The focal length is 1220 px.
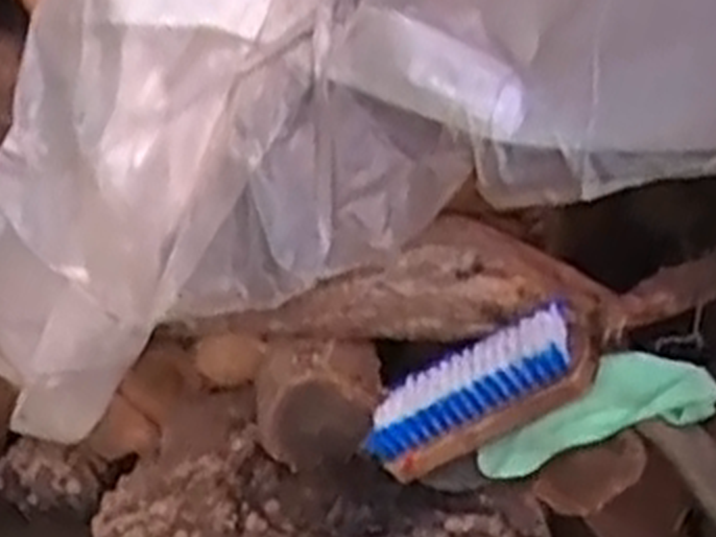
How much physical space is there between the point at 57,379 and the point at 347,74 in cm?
25.4

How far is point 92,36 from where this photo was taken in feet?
2.03

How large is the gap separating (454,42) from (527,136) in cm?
6.2

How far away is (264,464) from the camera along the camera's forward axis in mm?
709

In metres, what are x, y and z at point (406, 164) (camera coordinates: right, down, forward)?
(0.024, -0.051, 0.614)

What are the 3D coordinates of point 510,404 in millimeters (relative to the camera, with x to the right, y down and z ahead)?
(81, 72, 639)

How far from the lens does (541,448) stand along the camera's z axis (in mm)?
636

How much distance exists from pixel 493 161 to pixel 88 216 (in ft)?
0.66

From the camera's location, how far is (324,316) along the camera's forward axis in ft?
2.28

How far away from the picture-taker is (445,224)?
0.69 metres

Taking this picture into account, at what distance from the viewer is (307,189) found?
0.63 meters

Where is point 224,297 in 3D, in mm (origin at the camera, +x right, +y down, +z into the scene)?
(-69, 16, 637)

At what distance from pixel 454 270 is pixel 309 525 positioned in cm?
16.6

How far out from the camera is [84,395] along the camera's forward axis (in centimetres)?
73.0

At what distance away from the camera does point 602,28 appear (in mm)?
528

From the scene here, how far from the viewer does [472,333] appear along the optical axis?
0.69 meters
